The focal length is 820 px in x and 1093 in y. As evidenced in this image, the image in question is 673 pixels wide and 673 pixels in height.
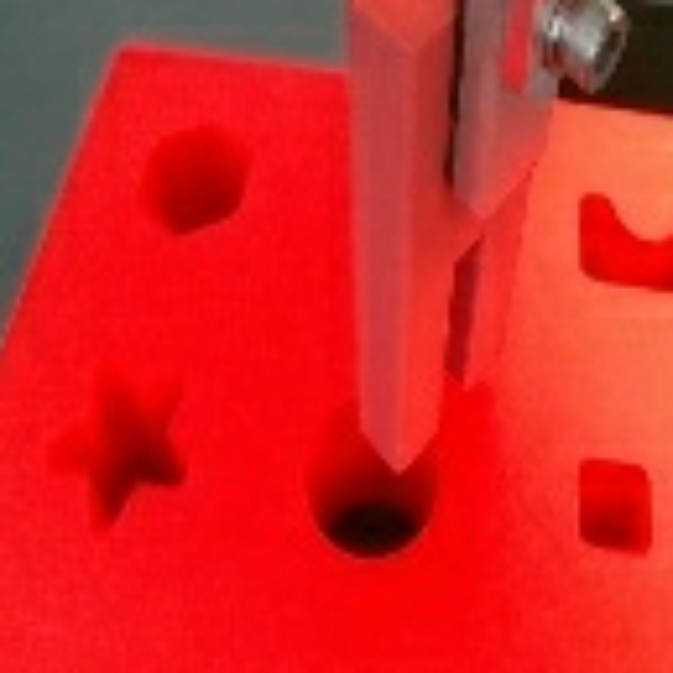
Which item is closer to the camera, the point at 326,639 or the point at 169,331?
the point at 326,639

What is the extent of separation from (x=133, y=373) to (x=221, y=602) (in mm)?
57

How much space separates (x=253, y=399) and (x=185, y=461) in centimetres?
2.1

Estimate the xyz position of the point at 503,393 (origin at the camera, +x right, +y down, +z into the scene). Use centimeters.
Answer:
(4.6, 1.2, 22.0)

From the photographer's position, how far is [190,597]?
0.200 meters

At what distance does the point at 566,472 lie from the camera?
8.25 inches

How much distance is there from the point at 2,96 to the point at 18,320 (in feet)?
0.468

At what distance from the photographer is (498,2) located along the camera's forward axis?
4.25 inches

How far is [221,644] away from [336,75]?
14.7 cm

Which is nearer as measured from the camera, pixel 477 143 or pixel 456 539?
pixel 477 143

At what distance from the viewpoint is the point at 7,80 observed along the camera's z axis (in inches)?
13.88

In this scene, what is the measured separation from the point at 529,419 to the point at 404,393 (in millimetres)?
60

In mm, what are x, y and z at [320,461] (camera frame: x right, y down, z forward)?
(-4, 25, 227)

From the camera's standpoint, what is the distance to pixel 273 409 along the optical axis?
22.2 cm

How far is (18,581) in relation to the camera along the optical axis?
204mm

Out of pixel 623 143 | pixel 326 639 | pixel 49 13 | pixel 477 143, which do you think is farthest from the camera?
pixel 49 13

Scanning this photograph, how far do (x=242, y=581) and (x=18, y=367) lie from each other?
8.0 cm

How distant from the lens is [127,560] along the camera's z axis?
0.672ft

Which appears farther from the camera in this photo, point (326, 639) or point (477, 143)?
point (326, 639)

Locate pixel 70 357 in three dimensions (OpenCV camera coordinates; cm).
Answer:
(-7.3, 0.4, 23.1)

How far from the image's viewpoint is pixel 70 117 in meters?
0.341

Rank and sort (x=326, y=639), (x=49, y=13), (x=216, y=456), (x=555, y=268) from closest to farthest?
(x=326, y=639)
(x=216, y=456)
(x=555, y=268)
(x=49, y=13)

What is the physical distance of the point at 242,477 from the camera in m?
0.213
